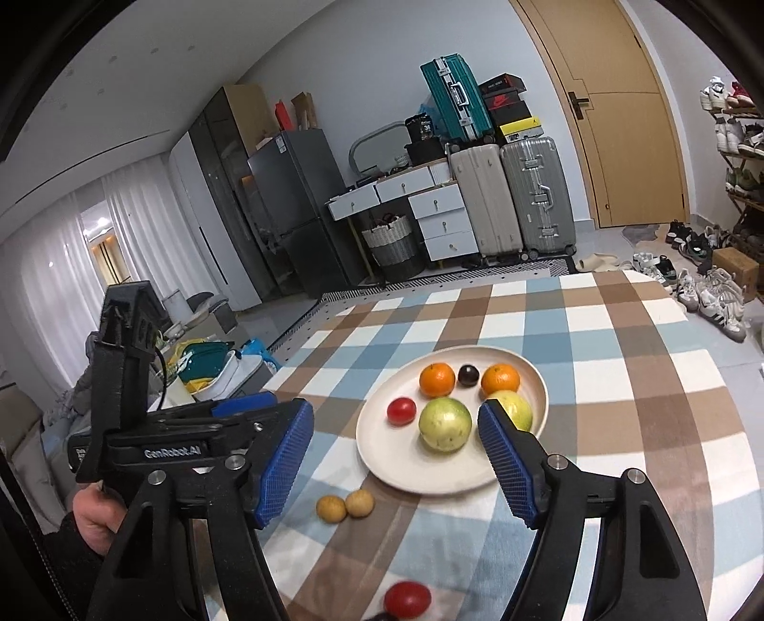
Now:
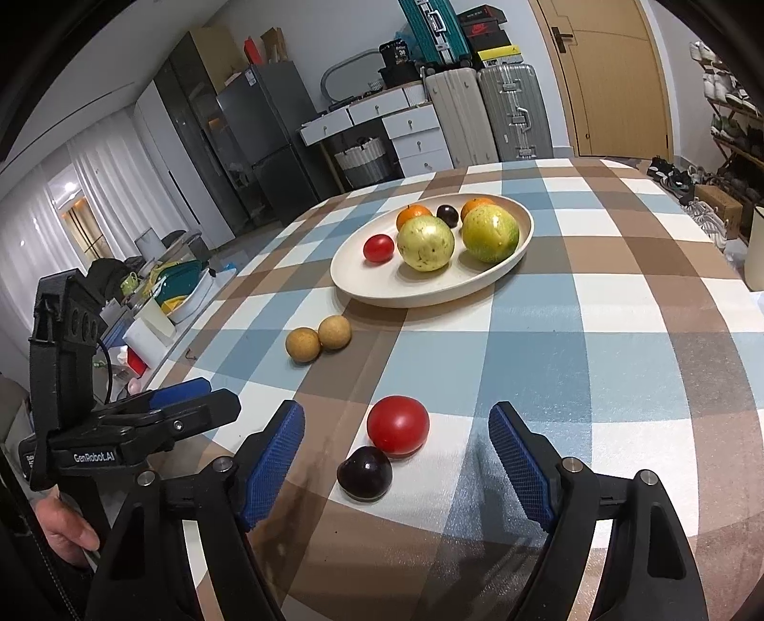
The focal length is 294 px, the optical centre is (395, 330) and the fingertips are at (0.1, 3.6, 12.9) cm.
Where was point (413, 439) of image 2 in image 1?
[418, 612]
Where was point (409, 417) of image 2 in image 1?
[417, 598]
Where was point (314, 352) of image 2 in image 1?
[341, 517]
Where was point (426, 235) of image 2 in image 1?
[445, 428]
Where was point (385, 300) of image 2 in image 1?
[404, 486]
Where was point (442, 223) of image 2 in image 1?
[462, 408]
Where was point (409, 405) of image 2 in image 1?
[418, 589]
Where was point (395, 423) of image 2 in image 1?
[406, 601]
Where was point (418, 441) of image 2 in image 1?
[422, 612]
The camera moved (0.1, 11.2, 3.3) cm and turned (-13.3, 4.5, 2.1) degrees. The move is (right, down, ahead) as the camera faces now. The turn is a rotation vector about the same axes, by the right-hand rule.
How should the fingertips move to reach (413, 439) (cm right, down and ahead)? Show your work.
Same point in image 1: (418, 612)
Lens distortion: too large to triangulate
Depth by eye ~ 15.2 cm
Right of the camera ~ 1.0 cm
Down from the camera ~ 6.0 cm
Offset = (right, down, depth) - fingertips = (1.0, 6.0, 15.2) - (0.1, 3.6, 12.9) = (0.9, 2.4, 2.3) cm
Between the fingers? no
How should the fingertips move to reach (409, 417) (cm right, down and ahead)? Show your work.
Same point in image 1: (417, 598)
Lens distortion: too large to triangulate
Depth by eye ~ 15.3 cm
Right of the camera ~ 0.8 cm
Down from the camera ~ 4.7 cm
Offset = (right, down, depth) - fingertips = (0.8, 4.7, 15.3) - (0.1, 3.6, 12.9) = (0.7, 1.1, 2.4) cm
Between the fingers? no
